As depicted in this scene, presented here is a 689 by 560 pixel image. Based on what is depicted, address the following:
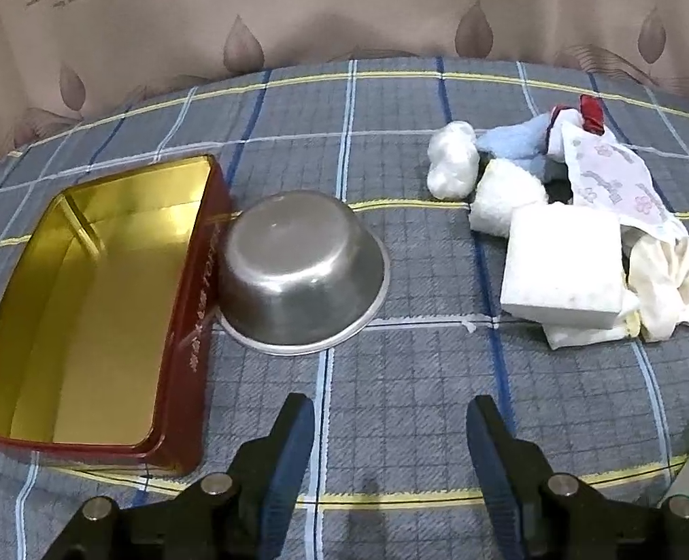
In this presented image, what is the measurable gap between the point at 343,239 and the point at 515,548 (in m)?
0.205

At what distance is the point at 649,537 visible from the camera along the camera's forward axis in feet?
0.175

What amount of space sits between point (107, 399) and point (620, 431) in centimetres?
32.2

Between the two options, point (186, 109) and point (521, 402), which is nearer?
point (521, 402)

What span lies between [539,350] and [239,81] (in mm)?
454

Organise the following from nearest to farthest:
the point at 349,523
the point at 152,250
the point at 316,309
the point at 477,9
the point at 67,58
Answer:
the point at 349,523, the point at 316,309, the point at 152,250, the point at 477,9, the point at 67,58

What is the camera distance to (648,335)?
0.214 metres

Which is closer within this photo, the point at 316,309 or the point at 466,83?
the point at 316,309

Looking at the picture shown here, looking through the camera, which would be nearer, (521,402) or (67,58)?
(521,402)

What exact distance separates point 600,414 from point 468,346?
0.091 m

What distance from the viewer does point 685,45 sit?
1.220 ft

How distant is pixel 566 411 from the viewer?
0.203 metres

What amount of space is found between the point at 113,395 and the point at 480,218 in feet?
0.905

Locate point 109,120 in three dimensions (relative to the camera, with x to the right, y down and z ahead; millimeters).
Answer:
(-332, -219, 483)

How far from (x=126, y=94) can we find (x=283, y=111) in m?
0.265

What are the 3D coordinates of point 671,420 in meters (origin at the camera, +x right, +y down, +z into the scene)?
(0.197, 0.086, 0.185)

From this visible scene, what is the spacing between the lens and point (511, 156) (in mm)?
301

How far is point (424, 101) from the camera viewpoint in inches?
16.48

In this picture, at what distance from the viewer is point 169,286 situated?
0.959ft

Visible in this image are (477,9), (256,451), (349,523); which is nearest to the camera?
(256,451)

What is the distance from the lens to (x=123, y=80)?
47.3 cm

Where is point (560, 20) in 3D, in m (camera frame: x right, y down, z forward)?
(0.257, -0.328, 0.393)

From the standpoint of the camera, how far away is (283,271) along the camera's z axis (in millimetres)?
239
